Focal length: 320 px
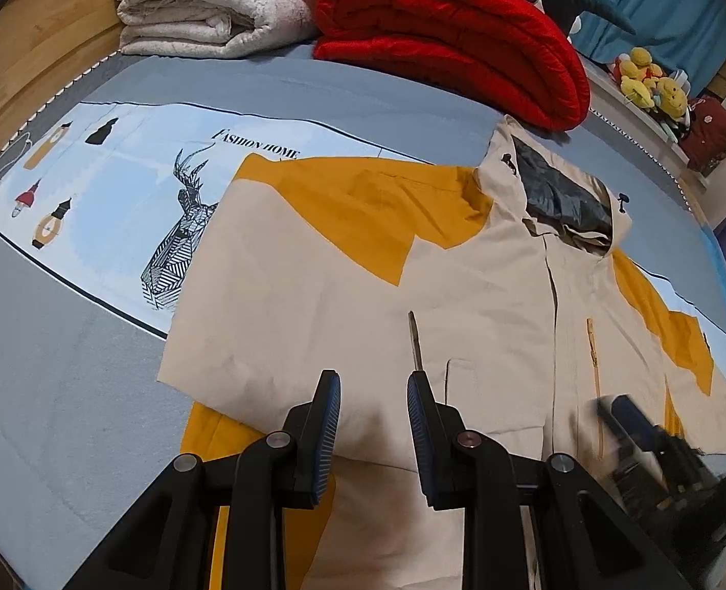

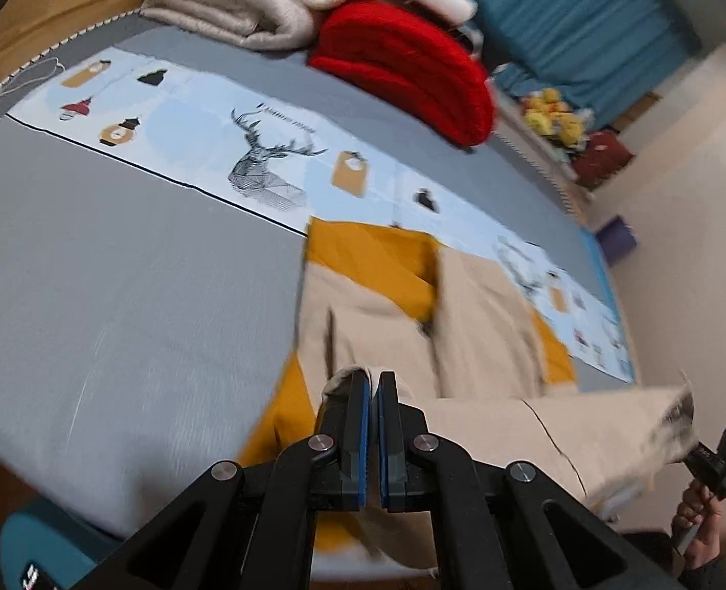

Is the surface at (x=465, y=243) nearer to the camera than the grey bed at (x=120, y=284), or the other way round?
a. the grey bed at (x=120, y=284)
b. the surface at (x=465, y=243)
a. the grey bed at (x=120, y=284)

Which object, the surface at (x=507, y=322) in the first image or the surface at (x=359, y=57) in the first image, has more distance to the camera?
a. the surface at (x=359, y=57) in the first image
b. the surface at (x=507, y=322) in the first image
a. the surface at (x=359, y=57) in the first image

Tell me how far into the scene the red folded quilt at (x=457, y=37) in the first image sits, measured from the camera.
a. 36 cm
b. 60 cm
a. 36 cm

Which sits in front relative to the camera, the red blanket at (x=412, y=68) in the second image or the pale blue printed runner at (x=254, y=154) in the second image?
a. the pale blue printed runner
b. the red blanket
a. the pale blue printed runner

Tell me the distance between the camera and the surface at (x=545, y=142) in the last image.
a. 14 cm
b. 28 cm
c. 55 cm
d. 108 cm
d. 108 cm

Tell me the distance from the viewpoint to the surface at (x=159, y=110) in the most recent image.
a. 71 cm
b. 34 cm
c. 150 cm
b. 34 cm

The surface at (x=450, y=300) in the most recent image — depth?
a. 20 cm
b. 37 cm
b. 37 cm

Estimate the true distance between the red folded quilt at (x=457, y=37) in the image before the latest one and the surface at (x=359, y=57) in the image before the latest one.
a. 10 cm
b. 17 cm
b. 17 cm

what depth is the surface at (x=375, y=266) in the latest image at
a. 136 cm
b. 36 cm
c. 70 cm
b. 36 cm

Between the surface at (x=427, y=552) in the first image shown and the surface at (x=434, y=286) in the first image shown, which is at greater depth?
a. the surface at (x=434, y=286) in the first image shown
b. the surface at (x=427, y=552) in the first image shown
a. the surface at (x=434, y=286) in the first image shown

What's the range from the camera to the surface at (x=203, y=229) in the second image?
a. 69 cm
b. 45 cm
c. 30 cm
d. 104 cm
c. 30 cm

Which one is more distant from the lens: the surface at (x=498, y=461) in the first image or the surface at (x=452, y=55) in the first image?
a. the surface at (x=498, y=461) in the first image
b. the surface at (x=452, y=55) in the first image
b. the surface at (x=452, y=55) in the first image

